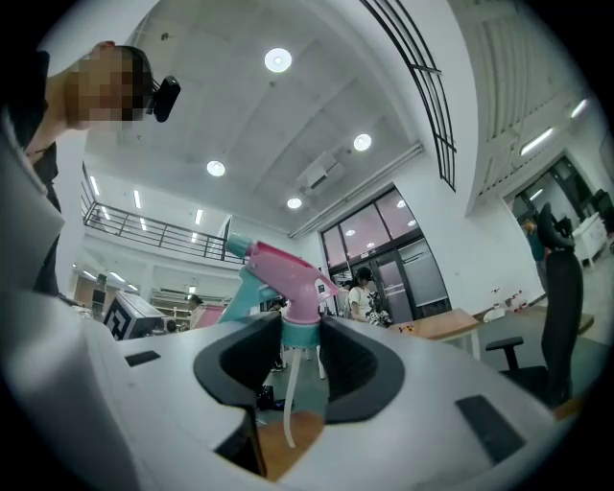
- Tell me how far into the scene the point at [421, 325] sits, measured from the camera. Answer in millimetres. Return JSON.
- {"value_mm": 1116}
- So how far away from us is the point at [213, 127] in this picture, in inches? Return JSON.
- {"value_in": 93.3}
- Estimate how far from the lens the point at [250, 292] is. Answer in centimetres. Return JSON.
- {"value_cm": 9.3}
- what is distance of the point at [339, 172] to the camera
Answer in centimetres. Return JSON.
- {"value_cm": 376.7}
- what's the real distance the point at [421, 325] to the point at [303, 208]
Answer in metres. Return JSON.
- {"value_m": 4.608}
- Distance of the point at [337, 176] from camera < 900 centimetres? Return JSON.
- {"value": true}
